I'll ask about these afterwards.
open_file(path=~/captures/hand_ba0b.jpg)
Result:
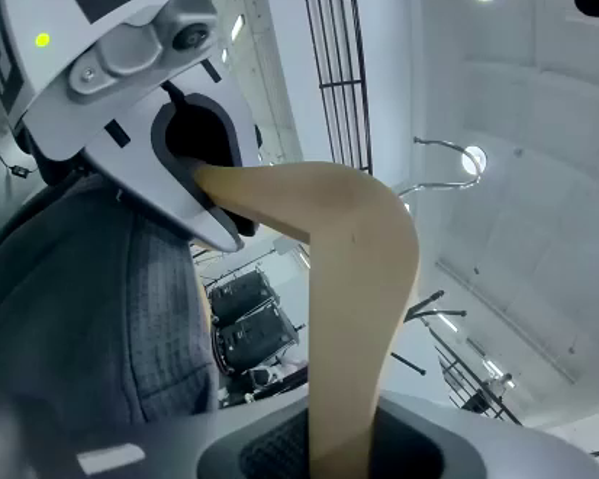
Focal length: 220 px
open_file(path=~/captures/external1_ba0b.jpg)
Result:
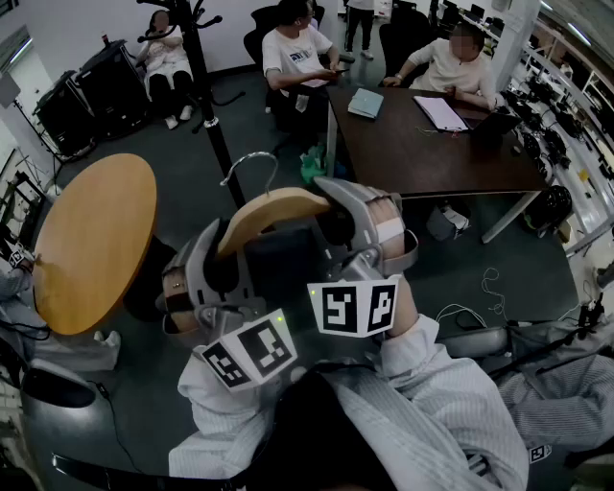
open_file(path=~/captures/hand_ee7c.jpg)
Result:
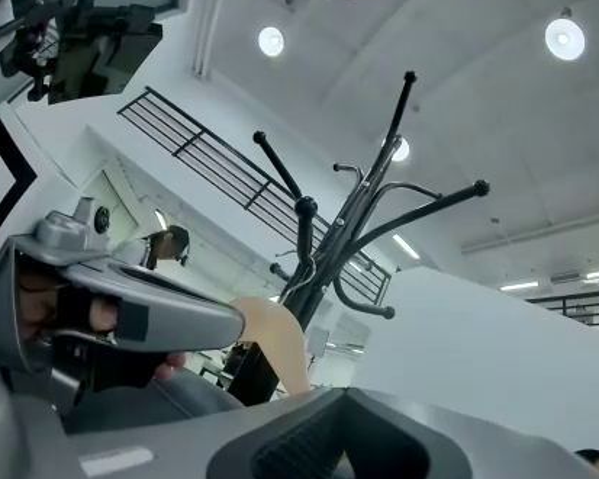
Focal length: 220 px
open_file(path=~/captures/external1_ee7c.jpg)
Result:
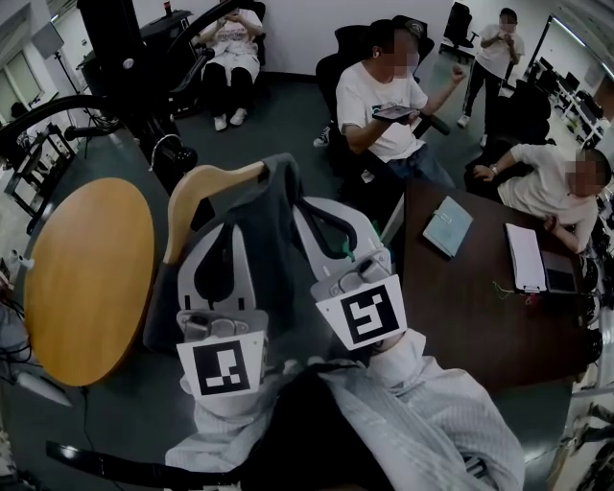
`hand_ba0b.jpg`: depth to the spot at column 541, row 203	2.47 m
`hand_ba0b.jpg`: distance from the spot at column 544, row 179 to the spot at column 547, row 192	0.25 m
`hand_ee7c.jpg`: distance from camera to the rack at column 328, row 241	0.33 m
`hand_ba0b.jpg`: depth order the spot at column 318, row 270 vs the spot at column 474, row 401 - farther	The spot at column 474, row 401
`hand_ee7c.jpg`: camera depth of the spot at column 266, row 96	4.49 m
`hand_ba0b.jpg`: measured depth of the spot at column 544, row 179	2.31 m
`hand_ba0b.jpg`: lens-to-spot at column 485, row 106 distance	2.85 m
